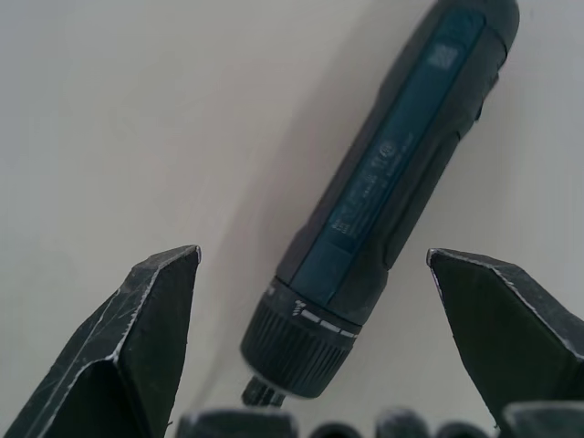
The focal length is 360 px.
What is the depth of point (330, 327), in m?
0.114
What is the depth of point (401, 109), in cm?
12.4
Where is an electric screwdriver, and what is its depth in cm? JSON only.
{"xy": [317, 303], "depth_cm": 11.2}
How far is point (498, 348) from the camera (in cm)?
7.3
